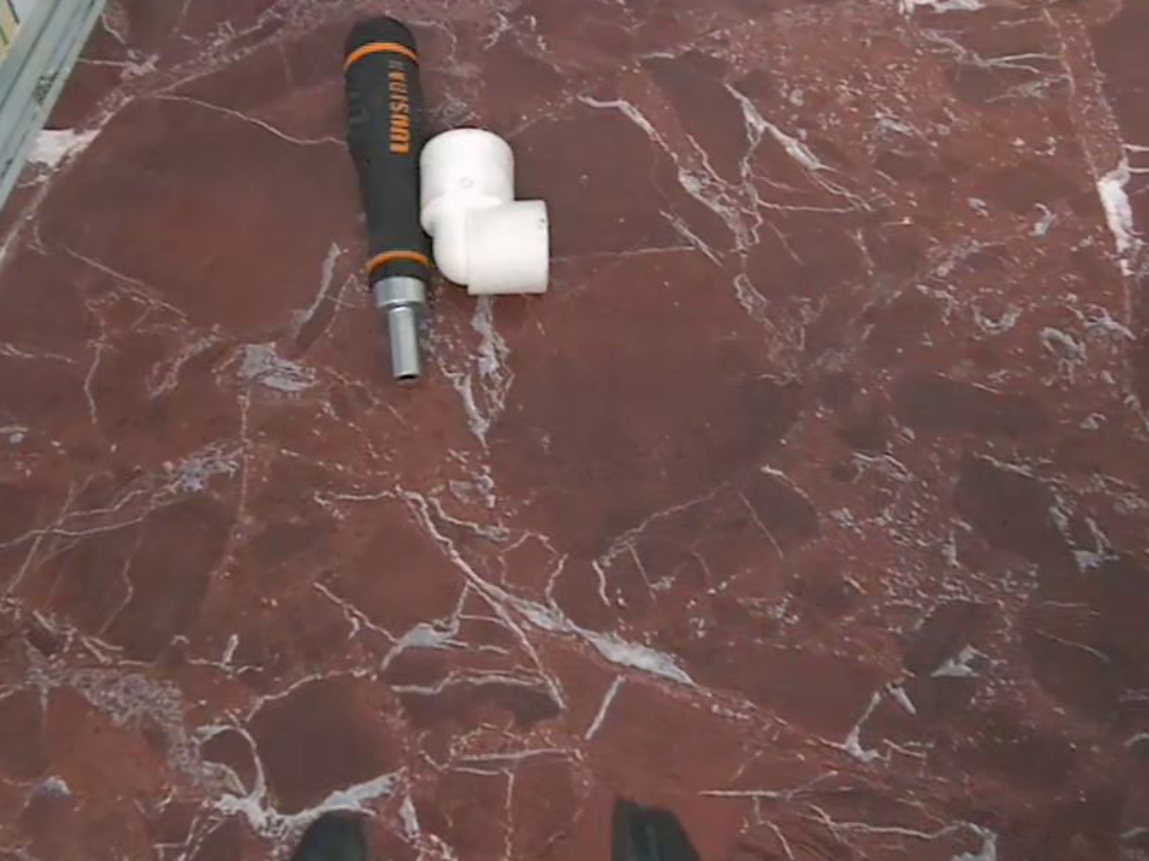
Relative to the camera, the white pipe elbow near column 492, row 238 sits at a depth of 36.1 centimetres.
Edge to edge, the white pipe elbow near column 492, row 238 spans 4.9 centimetres.
